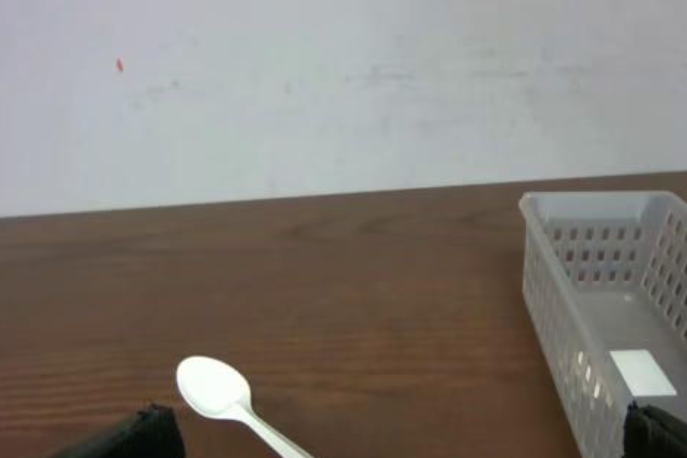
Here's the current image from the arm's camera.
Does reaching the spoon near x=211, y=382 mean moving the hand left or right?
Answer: left
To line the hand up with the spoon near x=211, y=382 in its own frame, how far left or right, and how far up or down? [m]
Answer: left: 0.124 m / down: 0.142 m
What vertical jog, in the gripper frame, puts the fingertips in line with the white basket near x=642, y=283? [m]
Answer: down: 0.122 m
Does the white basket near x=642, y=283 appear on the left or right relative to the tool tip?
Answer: right
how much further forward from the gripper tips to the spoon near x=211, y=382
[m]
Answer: 0.182 m
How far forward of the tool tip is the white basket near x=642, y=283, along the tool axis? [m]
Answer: 0.288 m
